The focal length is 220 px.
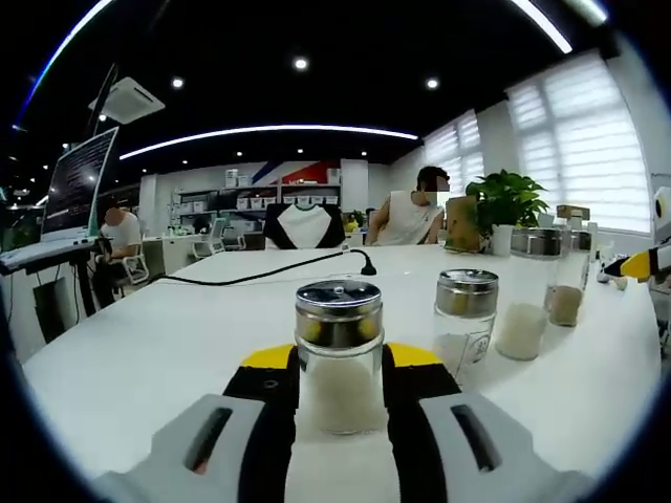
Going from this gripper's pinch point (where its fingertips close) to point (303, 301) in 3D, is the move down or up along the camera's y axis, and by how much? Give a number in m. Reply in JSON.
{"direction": "up", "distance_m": 0.027}

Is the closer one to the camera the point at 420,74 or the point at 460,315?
the point at 460,315

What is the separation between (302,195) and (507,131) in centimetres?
422.9

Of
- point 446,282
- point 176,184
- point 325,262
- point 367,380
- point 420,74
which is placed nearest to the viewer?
point 367,380

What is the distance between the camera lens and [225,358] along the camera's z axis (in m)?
0.17

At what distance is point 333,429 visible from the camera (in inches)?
3.81

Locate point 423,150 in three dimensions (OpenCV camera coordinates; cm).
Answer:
(162.5, -201.8, 395.0)

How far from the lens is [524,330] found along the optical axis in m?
0.13

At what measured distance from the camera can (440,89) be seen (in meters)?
2.35

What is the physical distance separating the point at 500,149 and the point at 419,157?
85.73 inches

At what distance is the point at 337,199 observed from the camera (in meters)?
5.00

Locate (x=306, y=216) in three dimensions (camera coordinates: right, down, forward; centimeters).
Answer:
(-21.4, -19.7, 128.0)

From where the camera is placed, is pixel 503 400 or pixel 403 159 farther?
pixel 403 159

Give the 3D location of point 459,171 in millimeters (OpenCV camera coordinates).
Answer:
(1835, -1233, 2966)

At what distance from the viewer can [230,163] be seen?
4.62 meters

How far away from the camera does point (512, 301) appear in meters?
0.15

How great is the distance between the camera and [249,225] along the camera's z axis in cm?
469.2

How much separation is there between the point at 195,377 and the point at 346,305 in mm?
159

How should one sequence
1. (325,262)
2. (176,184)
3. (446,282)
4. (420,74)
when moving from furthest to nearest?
(176,184) → (420,74) → (325,262) → (446,282)

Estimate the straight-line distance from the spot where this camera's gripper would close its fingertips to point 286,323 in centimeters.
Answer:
15.9

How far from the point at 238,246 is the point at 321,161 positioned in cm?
279.1

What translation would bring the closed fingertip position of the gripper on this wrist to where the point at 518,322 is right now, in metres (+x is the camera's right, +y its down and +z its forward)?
(0.155, 0.013, 0.015)

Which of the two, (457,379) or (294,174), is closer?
(457,379)

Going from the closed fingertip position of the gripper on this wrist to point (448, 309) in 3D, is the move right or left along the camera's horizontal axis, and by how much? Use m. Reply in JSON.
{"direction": "right", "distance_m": 0.067}

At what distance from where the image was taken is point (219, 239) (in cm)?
288.4

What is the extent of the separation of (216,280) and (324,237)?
2.811ft

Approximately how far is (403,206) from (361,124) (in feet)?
10.17
